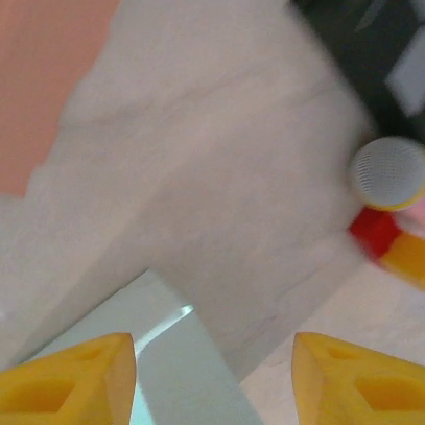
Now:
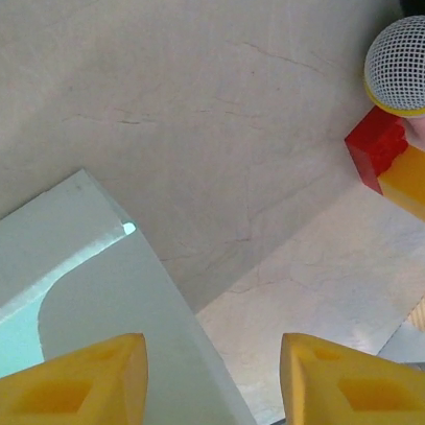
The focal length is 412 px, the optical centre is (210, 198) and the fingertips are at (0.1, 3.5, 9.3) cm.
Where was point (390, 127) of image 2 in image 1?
[382, 218]
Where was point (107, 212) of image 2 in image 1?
[169, 298]
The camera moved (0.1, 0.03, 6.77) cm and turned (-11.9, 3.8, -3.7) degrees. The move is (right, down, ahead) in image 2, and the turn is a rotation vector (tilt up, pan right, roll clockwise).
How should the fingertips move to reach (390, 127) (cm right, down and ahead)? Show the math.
In image 1: (382, 218)
Lens distortion: small
Without the rotation = (382, 218) rotated by (11.9, -3.8, 3.7) degrees = (353, 143)
Shift in x = 353 − 390 = -37 px
Pixels from centre = 353 − 210 = 143 px
Depth = (focal length × move right − pixels from centre × move ahead) / shift = (412 × 0.1 − 143 × 6.77) / (-37) = (41.2 − 968.11) / (-37) = -926.91 / (-37) = 25.1 cm
Right of the camera = (x − centre x) × depth / focal length = (390 − 210) × 25.1 / 412 = 11.0 cm
Down from the camera = (y − centre y) × depth / focal length = (127 − 198) × 25.1 / 412 = -4.3 cm
From the fingertips = (right, down, depth) − fingertips = (11.0, -4.3, 25.1) − (0.1, 3.5, 9.3) = (10.9, -7.8, 15.8) cm
Would closing now pinch that exact spot? no
